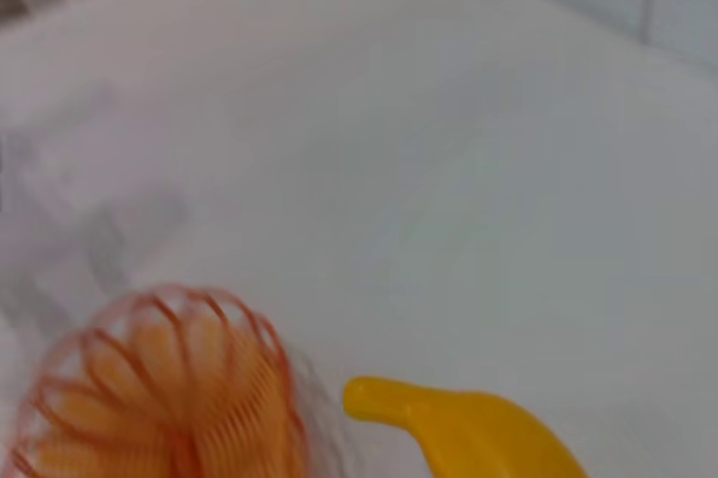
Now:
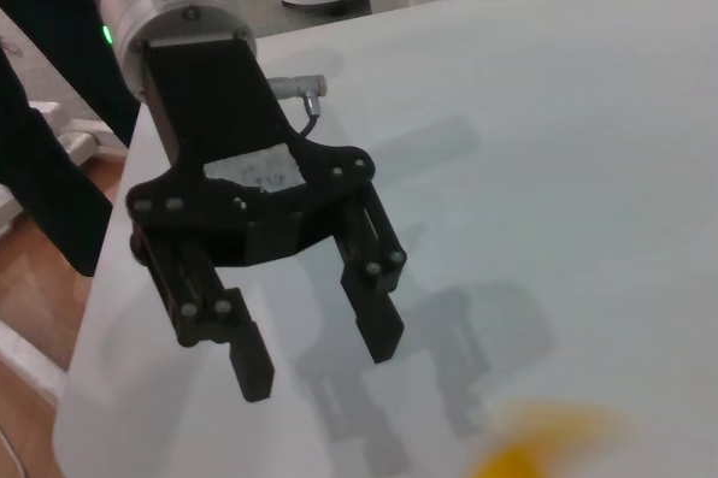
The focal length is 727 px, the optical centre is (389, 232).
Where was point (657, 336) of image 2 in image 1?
[249, 199]
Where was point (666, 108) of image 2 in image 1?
[252, 58]
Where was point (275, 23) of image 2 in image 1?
out of view
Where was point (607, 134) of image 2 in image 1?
[211, 83]
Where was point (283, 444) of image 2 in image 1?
out of view
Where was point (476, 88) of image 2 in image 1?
[106, 72]
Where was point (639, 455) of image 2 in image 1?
[239, 268]
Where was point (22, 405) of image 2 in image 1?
out of view
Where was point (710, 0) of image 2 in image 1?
out of view
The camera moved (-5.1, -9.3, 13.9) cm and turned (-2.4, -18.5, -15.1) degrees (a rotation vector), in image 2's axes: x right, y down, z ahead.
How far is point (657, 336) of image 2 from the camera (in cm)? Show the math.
Match in image 1: (249, 199)
Lens distortion: small
Without the rotation = (249, 199) rotated by (2.4, 18.5, 15.1) degrees = (501, 165)
Parallax in y = 165 - 336 = -171 px
Pixels from centre = 165 - 232 = -67 px
Depth = (focal length · move down - pixels from centre · move ahead) / parallax = (727 · (-9.3) - (-67) · 13.9) / (-171) = (-6761.1 - (-931.3)) / (-171) = -5829.8 / (-171) = 34.1 cm
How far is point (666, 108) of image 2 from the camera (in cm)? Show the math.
Match in image 1: (252, 58)
Lens distortion: small
Without the rotation = (252, 58) rotated by (2.4, 18.5, 15.1) degrees = (541, 26)
Parallax in x = 541 - 666 = -125 px
Pixels from centre = 541 - 389 = 152 px
Depth = (focal length · move right - pixels from centre · move ahead) / parallax = (727 · (-5.1) - 152 · 13.9) / (-125) = (-3707.7 - 2112.8) / (-125) = -5820.5 / (-125) = 46.6 cm
